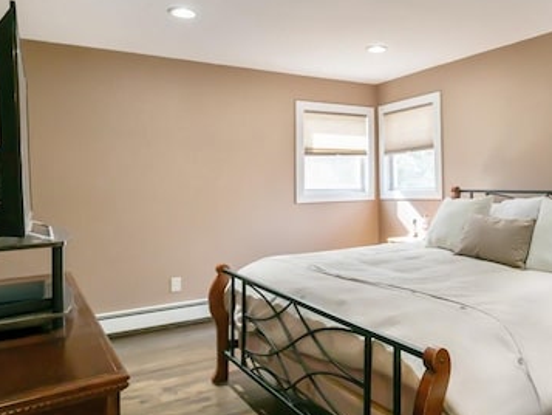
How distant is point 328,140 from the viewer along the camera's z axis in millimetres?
5097

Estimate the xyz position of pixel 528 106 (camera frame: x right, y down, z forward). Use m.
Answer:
(1.96, -0.79, 3.52)

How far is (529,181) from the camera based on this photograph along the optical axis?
3.51 metres

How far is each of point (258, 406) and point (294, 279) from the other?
2.55 ft

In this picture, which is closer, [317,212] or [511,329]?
[511,329]

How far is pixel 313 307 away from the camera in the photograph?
84.1 inches

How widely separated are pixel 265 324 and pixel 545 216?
5.90 ft

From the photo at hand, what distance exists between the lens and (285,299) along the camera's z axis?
2368 mm

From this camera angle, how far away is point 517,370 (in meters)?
1.56

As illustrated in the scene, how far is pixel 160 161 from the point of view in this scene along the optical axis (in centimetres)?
441

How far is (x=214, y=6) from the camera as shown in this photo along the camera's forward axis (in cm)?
312

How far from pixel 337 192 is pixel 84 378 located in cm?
426

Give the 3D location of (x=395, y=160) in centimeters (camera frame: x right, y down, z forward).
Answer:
(129, -51, 512)

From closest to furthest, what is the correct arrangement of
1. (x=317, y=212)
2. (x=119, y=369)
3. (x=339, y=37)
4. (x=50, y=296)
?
(x=119, y=369) → (x=50, y=296) → (x=339, y=37) → (x=317, y=212)

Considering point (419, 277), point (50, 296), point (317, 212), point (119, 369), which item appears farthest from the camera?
point (317, 212)

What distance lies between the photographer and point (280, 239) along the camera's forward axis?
192 inches

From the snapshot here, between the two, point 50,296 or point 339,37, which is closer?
point 50,296

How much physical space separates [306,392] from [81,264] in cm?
254

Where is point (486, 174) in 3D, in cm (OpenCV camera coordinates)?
(180, -29, 392)

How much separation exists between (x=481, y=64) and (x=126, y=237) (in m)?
3.32

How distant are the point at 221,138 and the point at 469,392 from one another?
3557 millimetres

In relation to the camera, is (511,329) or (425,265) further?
(425,265)

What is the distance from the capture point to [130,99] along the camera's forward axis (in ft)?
14.1
